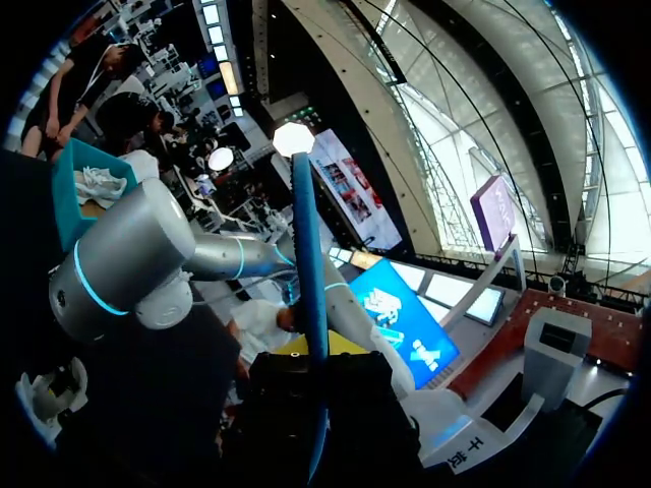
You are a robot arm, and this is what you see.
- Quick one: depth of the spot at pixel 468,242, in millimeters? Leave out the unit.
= 4572
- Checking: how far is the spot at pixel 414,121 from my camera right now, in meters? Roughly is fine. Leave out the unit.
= 4.46
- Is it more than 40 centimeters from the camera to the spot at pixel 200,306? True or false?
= True
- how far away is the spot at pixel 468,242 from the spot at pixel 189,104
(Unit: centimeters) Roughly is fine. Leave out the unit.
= 803
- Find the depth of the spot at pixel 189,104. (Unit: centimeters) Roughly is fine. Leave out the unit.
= 382
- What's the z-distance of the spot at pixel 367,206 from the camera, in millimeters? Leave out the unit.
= 6265
